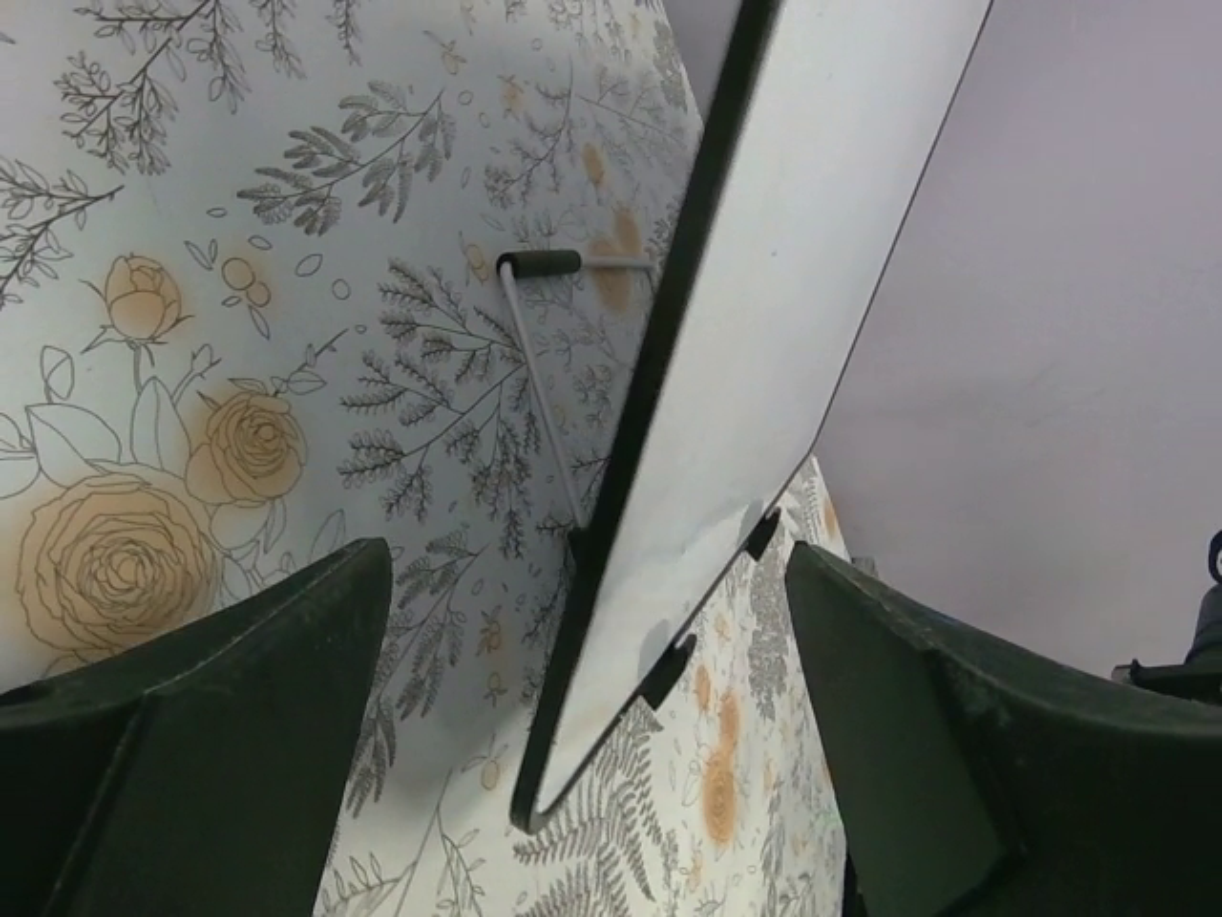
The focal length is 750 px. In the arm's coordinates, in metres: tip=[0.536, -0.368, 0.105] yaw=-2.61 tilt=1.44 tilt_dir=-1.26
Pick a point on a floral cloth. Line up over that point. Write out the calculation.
Floral cloth: pixel (264, 199)
Going straight down, the gripper lands at: (589, 556)
Error right in the image: about -0.042 m
Error up in the image: about 0.094 m
Image right, in the arm's axes = (cos(yaw), sin(yaw)) = (cos(-2.61), sin(-2.61)) = (-0.862, -0.507)
Image up, in the arm's axes = (-sin(yaw), cos(yaw)) = (0.507, -0.862)
Move = error right * image right + error up * image up = -0.042 * (-0.862, -0.507) + 0.094 * (0.507, -0.862) = (0.084, -0.060) m
New position = tip + move = (0.536, -0.368) + (0.084, -0.060) = (0.620, -0.428) m
Distance to move = sqrt(0.084^2 + (-0.060)^2) = 0.103 m
Lined up before moving (within 0.02 m)? 0.103 >= 0.02, so no
